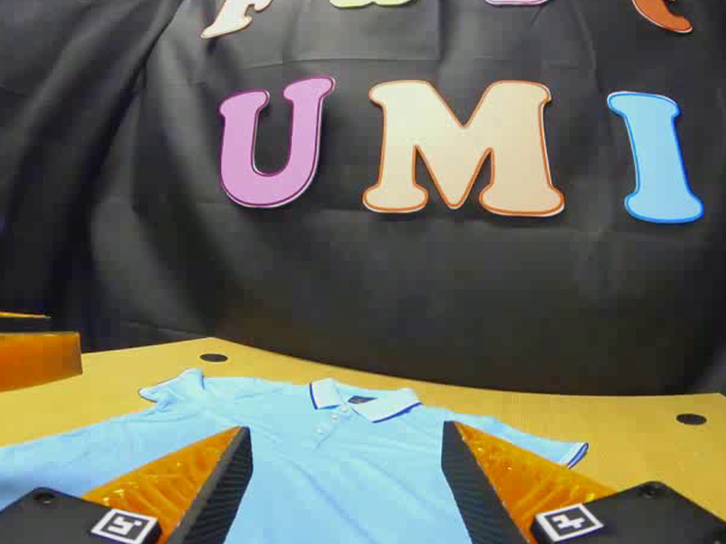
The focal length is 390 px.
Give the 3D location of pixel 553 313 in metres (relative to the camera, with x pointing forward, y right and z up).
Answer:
(0.591, 0.324, -0.083)

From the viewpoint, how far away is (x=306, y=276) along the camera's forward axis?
0.74 m

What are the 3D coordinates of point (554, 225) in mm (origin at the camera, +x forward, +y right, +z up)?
(585, 324, 87)

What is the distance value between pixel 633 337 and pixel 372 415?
0.47 m

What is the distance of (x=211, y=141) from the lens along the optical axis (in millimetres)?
791

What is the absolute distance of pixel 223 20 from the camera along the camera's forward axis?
2.531 ft

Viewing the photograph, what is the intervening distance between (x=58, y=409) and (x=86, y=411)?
0.04 meters

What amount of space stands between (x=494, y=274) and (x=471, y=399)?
0.24m

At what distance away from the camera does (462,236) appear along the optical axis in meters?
0.64

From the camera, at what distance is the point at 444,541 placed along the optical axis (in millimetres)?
223

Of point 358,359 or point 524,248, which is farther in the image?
point 358,359

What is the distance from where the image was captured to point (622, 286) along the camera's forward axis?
1.779ft

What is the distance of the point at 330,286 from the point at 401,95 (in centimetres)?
44.7

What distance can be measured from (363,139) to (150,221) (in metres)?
0.57

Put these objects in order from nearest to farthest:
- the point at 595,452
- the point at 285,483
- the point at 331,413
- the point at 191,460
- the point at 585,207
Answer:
1. the point at 191,460
2. the point at 285,483
3. the point at 595,452
4. the point at 331,413
5. the point at 585,207

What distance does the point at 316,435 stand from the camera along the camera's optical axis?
0.41 meters

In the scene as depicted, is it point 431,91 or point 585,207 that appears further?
point 431,91

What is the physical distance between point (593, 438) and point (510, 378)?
0.24 meters

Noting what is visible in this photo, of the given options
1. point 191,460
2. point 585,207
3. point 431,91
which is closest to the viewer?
point 191,460

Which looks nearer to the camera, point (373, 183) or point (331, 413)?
point (331, 413)

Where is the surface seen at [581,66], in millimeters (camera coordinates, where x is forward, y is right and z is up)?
(560, 441, 457)

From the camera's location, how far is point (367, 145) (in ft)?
2.24

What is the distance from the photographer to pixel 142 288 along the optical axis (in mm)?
840
